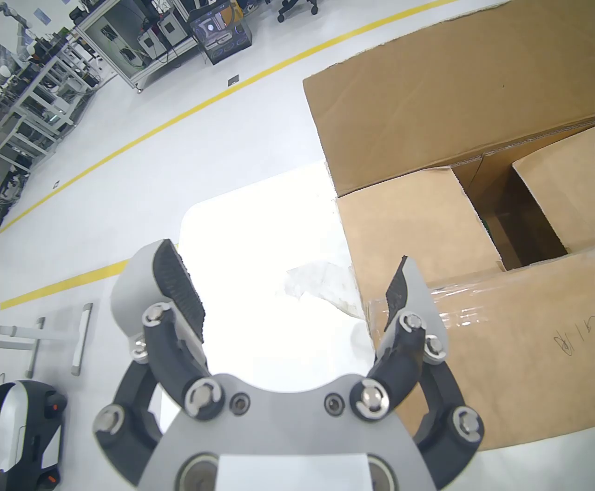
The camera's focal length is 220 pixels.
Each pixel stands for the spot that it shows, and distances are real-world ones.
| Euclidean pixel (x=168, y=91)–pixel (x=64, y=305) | 2.4 meters. |
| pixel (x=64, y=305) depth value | 1.7 meters. |
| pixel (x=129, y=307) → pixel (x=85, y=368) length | 2.0 meters. |
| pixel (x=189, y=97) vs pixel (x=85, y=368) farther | Pixel (x=189, y=97). |
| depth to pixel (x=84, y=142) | 2.8 meters. |
